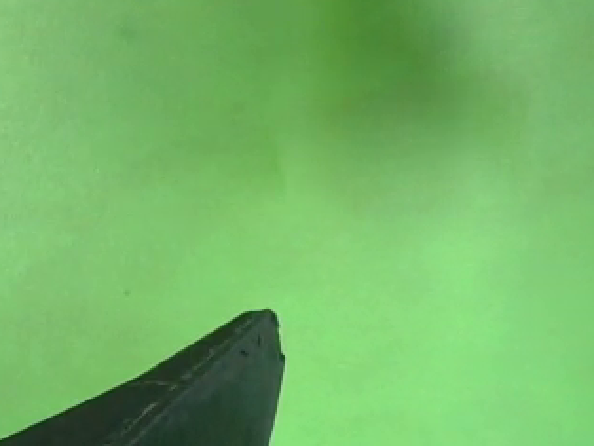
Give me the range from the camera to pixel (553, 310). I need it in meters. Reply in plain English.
Pixel (553, 310) lies at roughly 0.209 m from the camera.
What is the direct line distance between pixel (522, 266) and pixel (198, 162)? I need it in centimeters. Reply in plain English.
Pixel (198, 162) lies at a distance from pixel (522, 266) of about 8.3 cm.
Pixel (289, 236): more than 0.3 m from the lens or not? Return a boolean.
false
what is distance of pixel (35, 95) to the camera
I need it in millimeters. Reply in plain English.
The depth of pixel (35, 95) is 181 mm.
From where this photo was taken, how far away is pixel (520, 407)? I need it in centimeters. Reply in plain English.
Pixel (520, 407) has a depth from the camera of 22.5 cm.
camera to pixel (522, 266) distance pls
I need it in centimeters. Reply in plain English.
Pixel (522, 266) is at a depth of 20.2 cm.
